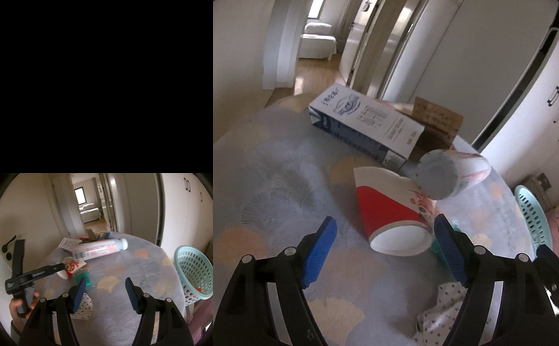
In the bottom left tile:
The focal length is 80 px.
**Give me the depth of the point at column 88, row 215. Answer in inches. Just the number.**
129

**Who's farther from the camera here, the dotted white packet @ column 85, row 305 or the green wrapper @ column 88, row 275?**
green wrapper

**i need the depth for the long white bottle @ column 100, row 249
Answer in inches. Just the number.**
9

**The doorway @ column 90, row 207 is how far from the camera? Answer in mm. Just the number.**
3782

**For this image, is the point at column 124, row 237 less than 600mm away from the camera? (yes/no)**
yes

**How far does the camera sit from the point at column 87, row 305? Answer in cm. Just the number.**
16

